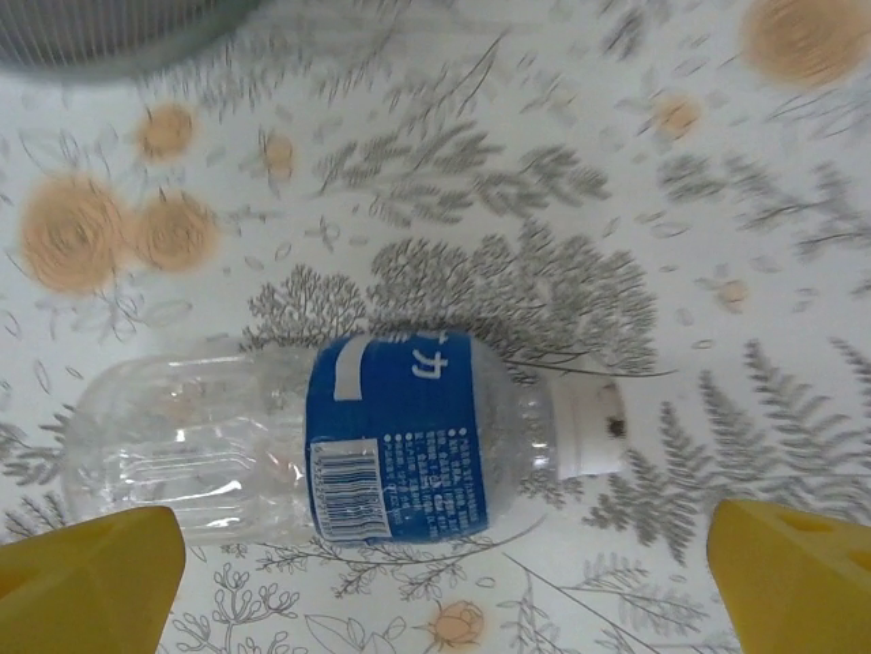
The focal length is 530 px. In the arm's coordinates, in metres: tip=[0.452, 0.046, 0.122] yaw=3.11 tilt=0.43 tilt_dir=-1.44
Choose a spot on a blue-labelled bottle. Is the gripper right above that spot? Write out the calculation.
Blue-labelled bottle: pixel (354, 443)
Spot straight below the gripper: (456, 461)
Offset right in the picture ≈ -0.026 m
Offset up in the picture ≈ 0.005 m
Picture right, in the arm's axes = (cos(yaw), sin(yaw)) = (cos(3.11), sin(3.11)) = (-1.000, 0.032)
Picture up, in the arm's axes = (-sin(yaw), cos(yaw)) = (-0.032, -1.000)
Move = offset right * picture right + offset up * picture up = -0.026 * (-1.000, 0.032) + 0.005 * (-0.032, -1.000) = (0.026, -0.006) m
Goal = tip + move = (0.452, 0.046) + (0.026, -0.006) = (0.478, 0.040) m
Distance to move = sqrt(0.026^2 + (-0.006)^2) = 0.027 m
Lined up (within 0.02 m)? 0.027 >= 0.02, so no
